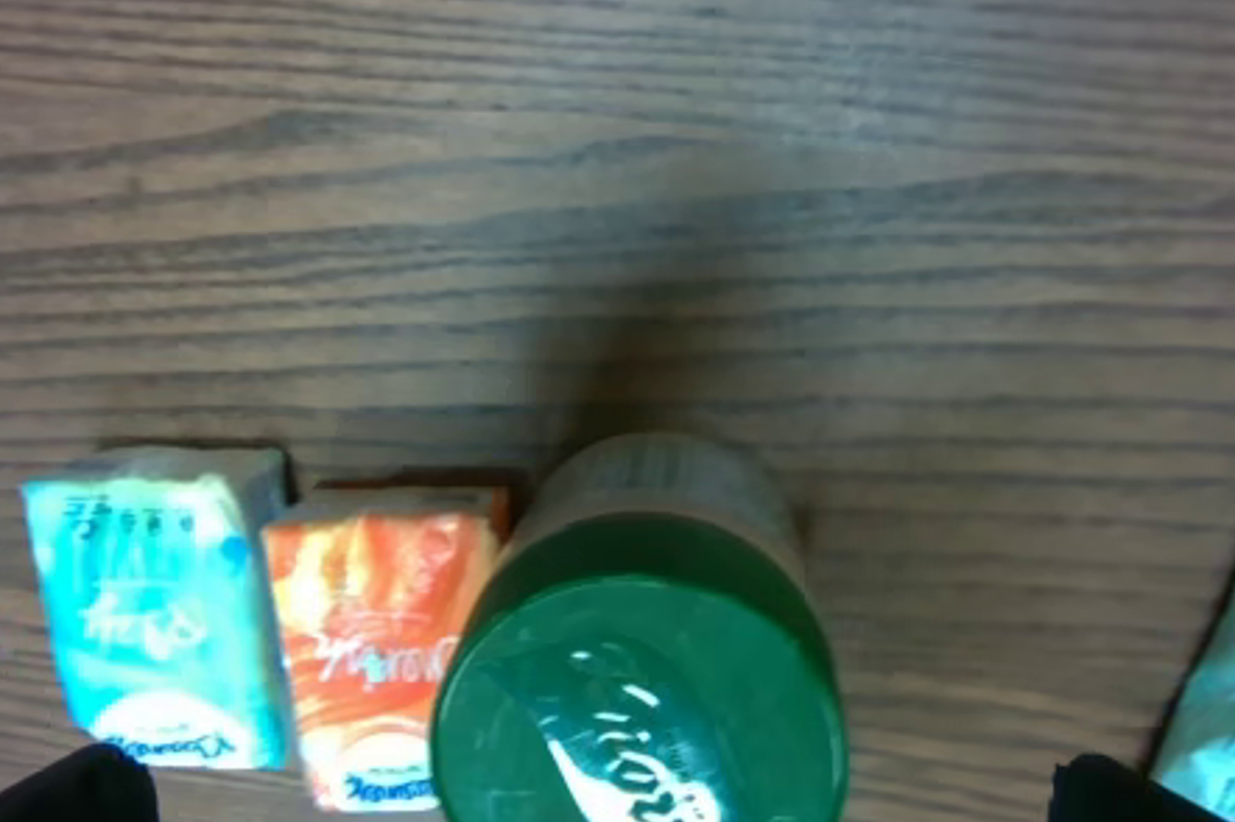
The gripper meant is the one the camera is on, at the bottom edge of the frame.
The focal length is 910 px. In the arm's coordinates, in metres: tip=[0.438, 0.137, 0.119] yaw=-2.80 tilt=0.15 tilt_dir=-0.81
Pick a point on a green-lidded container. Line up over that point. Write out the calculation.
Green-lidded container: at (641, 761)
Going straight down, the gripper lands at: (633, 637)
Offset right in the picture ≈ 0.001 m
Offset up in the picture ≈ -0.019 m
Picture right, in the arm's axes = (cos(yaw), sin(yaw)) = (cos(-2.80), sin(-2.80)) = (-0.942, -0.335)
Picture up, in the arm's axes = (-sin(yaw), cos(yaw)) = (0.335, -0.942)
Move = offset right · picture right + offset up · picture up = 0.001 · (-0.942, -0.335) + (-0.019) · (0.335, -0.942) = (-0.007, 0.018) m
New position = tip + move = (0.438, 0.137) + (-0.007, 0.018) = (0.431, 0.155) m
Distance to move = √((-0.007)² + 0.018²) = 0.019 m
Already lined up (within 0.02 m)? 0.019 < 0.02, so yes
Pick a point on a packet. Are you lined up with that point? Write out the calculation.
Packet: at (152, 513)
Going straight down, the gripper lands at: (633, 637)
Offset right in the picture ≈ -0.107 m
Offset up in the picture ≈ -0.006 m (measured parallel to the ground, though from here the point appears above the landing spot)
Picture right, in the arm's axes = (cos(yaw), sin(yaw)) = (cos(-2.80), sin(-2.80)) = (-0.942, -0.335)
Picture up, in the arm's axes = (-sin(yaw), cos(yaw)) = (0.335, -0.942)
Move = offset right · picture right + offset up · picture up = -0.107 · (-0.942, -0.335) + (-0.006) · (0.335, -0.942) = (0.099, 0.041) m
New position = tip + move = (0.438, 0.137) + (0.099, 0.041) = (0.537, 0.178) m
Distance to move = √(0.099² + 0.041²) = 0.107 m
Lined up (within 0.02 m)? 0.107 ≥ 0.02, so no
